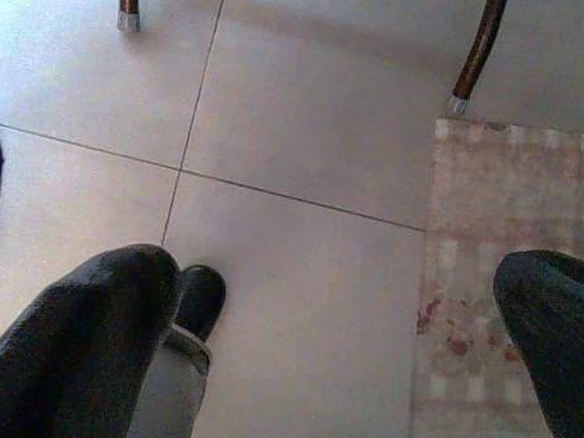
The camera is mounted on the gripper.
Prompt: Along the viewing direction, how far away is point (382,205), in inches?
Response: Its depth is about 26.1 in.

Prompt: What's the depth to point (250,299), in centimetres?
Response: Close to 65.4 cm.

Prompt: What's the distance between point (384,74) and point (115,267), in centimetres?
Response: About 61.6 cm, straight-line.

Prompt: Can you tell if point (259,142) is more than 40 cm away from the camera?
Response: Yes

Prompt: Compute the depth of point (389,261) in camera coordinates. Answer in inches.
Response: 26.2 in, roughly.

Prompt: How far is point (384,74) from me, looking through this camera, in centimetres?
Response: About 65.3 cm.

